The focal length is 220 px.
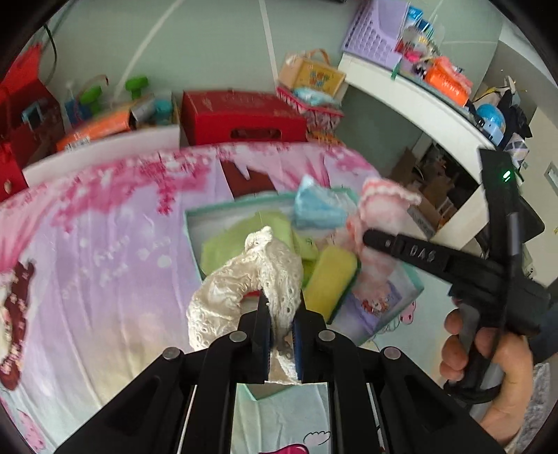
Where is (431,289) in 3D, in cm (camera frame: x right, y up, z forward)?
(29.3, -9.3, 32.6)

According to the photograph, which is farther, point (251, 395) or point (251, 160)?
point (251, 160)

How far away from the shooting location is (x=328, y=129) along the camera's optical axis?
691mm

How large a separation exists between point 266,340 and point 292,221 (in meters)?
0.255

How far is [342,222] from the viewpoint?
32.3 centimetres

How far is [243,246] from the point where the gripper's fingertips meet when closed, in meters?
0.097

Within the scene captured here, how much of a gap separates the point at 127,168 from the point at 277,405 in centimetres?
42.5

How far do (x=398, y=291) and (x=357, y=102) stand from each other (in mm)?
998

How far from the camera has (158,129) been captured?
33.9 cm

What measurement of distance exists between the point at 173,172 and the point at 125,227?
0.134 m

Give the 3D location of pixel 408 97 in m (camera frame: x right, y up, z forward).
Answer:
(0.385, 0.420, 0.440)

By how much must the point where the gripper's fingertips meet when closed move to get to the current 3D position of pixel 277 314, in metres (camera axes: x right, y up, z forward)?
(0.000, -0.002, -0.027)

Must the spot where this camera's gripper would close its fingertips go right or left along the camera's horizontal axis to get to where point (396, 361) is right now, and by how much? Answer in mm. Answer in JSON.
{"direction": "right", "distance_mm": 41}

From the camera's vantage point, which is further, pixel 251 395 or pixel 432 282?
pixel 432 282

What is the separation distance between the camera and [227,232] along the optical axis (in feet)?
0.704

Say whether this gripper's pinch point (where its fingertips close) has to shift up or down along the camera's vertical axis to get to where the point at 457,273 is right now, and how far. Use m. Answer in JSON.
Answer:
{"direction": "up", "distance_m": 0.018}

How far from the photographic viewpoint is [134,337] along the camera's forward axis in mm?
167

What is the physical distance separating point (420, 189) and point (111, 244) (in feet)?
5.911

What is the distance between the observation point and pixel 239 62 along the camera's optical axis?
20.46 inches

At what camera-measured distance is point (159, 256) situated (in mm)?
233

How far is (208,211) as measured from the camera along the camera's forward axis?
0.270 meters

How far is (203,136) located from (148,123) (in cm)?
16.7

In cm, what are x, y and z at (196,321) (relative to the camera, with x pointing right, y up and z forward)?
(-4.9, -4.9, 11.6)

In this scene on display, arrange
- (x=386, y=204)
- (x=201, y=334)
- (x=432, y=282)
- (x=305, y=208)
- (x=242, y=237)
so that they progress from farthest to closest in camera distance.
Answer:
(x=432, y=282), (x=305, y=208), (x=242, y=237), (x=386, y=204), (x=201, y=334)

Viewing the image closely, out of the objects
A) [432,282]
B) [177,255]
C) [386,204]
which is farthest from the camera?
[432,282]

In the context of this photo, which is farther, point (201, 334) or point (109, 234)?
point (109, 234)

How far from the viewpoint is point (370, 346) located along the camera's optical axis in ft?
0.755
